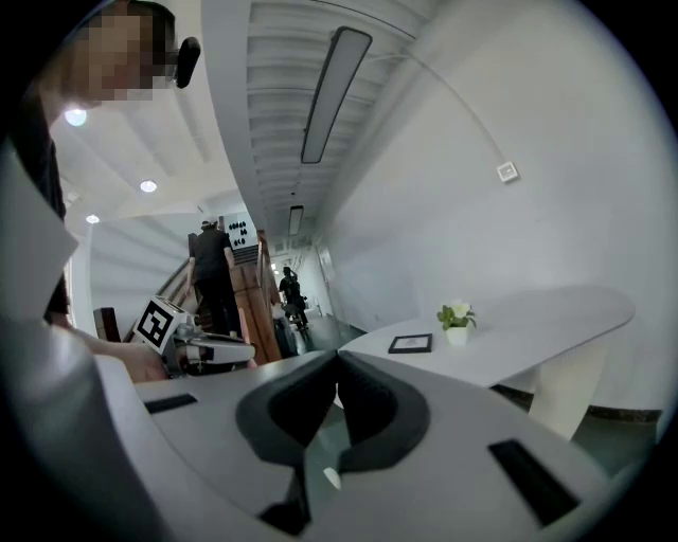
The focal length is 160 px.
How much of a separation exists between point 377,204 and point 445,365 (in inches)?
60.07

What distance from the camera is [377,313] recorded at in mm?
2033

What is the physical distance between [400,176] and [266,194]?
200.3cm

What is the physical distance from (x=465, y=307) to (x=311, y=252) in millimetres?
4055

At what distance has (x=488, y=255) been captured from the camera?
71.1cm

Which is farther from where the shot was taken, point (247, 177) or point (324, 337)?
point (324, 337)

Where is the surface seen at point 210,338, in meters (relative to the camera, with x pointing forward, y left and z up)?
(0.216, 0.227, -0.116)

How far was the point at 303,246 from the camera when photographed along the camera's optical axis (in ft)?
13.660

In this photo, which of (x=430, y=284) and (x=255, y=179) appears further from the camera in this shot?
(x=255, y=179)

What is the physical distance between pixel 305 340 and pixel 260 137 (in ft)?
10.729

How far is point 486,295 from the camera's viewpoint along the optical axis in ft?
2.481

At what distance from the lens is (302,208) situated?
7.766 ft

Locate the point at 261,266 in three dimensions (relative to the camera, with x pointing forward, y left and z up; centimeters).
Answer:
(187.8, 101.5, 5.9)

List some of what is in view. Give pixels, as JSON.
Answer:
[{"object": "stairs", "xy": [248, 255]}]

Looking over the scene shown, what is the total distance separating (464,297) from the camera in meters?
0.907

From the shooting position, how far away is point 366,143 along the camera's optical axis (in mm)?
1422

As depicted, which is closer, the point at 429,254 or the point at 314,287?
the point at 429,254

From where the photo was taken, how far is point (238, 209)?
17.663 feet
